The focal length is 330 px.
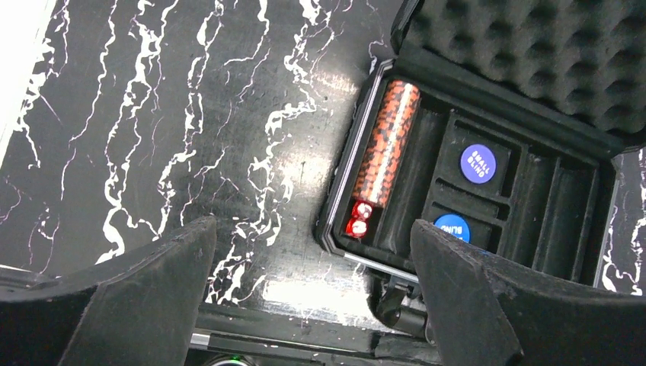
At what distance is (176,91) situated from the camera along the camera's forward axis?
1.160ft

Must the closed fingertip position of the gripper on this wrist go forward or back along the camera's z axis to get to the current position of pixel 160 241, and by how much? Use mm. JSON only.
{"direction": "back", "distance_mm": 39}

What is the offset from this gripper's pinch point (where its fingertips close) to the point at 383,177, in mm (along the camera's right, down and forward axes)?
(72, -27, 195)

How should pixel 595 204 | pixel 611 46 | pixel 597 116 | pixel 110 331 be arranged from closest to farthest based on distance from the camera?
pixel 110 331 → pixel 611 46 → pixel 597 116 → pixel 595 204

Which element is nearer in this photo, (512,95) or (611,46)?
(611,46)

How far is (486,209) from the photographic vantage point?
1.316 feet

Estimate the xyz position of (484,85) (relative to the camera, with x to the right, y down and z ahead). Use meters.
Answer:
(0.179, -0.108, 0.351)

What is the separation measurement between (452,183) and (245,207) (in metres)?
0.236

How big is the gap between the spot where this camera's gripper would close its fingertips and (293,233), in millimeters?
219

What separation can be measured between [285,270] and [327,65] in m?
0.239

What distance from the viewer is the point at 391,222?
382mm

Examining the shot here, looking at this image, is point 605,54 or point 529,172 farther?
point 529,172

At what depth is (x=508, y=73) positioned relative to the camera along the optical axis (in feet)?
1.121

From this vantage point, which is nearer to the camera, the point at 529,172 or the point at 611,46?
the point at 611,46

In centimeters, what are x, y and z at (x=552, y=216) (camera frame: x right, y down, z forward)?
(29.2, 3.7, 40.4)

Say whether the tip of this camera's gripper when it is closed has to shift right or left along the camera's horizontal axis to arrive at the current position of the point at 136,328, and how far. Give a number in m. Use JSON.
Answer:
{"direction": "left", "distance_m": 0.045}

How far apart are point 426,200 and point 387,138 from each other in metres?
0.087

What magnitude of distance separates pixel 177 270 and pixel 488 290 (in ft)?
0.310

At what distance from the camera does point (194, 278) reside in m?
0.125

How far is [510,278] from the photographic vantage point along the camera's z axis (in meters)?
0.080

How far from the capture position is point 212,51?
1.194 ft

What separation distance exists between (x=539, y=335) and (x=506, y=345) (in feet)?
0.044

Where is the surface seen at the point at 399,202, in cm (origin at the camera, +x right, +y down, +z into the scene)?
(9.7, 1.9, 38.7)

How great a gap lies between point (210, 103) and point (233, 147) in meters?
0.055

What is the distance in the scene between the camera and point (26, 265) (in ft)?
1.038

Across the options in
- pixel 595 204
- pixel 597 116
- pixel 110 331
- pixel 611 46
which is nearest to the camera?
pixel 110 331

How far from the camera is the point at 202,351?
0.338 metres
